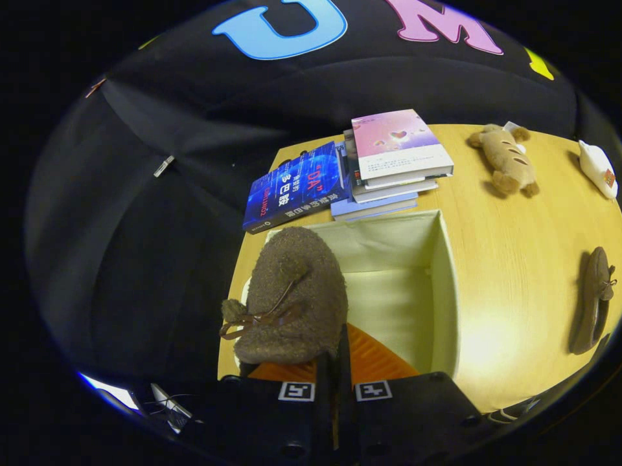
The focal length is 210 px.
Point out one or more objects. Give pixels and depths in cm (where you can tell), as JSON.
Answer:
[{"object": "fuzzy brown shoe", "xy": [291, 294]}, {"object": "tan plush toy", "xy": [505, 159], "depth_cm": 26.0}, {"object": "blue book", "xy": [297, 184], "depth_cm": 45.6}, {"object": "wooden table", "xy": [518, 259], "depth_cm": 22.8}, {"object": "open cream fabric storage box", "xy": [443, 285]}]

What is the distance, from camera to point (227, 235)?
2.833ft

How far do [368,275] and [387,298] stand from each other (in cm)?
5.5

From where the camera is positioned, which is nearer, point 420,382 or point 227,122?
point 420,382

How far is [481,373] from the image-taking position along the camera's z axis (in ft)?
0.554

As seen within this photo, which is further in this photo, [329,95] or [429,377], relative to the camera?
[329,95]

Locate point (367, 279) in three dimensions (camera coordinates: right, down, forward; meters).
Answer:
(0.092, 0.090, 0.337)

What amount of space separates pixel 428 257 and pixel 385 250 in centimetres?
7.0

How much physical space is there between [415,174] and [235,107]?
632 mm

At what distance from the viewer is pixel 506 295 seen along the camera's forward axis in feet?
0.703

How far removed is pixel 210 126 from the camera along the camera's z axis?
647mm

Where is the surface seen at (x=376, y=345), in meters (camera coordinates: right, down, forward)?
(0.036, 0.073, 0.101)

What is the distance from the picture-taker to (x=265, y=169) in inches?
33.52

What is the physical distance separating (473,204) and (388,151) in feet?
0.663

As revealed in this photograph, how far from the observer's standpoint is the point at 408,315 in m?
0.277

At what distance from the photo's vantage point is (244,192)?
2.930 ft

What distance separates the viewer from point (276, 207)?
46.1 cm

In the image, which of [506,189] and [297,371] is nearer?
[297,371]
